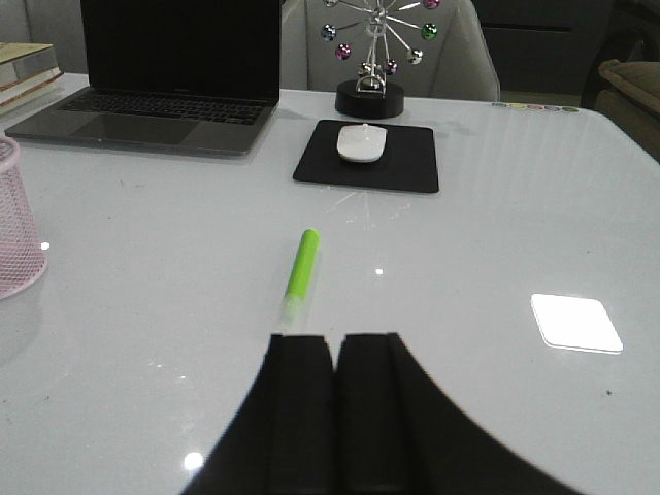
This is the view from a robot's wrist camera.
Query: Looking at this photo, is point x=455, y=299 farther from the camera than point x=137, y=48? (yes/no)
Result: No.
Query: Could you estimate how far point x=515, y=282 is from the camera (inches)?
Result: Around 16.7 inches.
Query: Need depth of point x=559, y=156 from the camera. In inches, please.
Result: Around 26.2 inches.
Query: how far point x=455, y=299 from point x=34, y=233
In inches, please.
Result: Around 13.0 inches.
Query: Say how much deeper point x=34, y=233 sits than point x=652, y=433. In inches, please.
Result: Around 3.7 inches.
